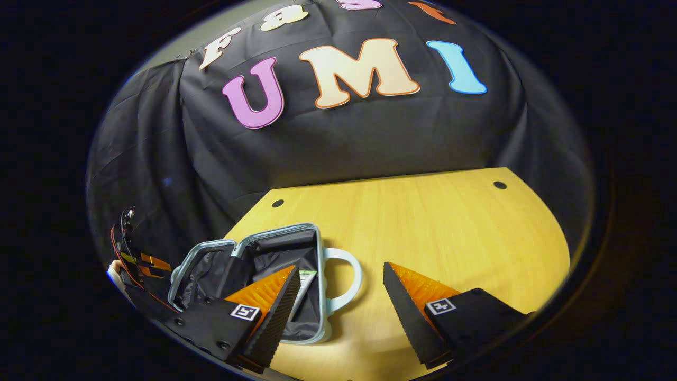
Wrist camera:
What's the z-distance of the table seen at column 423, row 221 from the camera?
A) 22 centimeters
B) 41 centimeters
B)
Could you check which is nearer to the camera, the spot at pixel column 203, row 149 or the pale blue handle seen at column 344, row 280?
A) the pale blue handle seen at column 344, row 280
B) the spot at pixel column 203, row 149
A)
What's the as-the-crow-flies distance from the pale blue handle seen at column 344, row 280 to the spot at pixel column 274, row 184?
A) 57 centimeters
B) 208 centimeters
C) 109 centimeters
A)
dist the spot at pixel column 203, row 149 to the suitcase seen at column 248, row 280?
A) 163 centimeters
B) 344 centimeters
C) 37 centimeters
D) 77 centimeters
D)
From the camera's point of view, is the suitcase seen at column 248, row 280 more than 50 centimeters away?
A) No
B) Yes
A)
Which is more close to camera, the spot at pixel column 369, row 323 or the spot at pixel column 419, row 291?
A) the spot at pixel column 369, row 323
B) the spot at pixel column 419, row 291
B)
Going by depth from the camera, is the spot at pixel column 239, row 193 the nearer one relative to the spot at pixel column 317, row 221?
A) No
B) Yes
A)
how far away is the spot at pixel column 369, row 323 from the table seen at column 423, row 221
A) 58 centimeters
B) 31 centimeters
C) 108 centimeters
B)
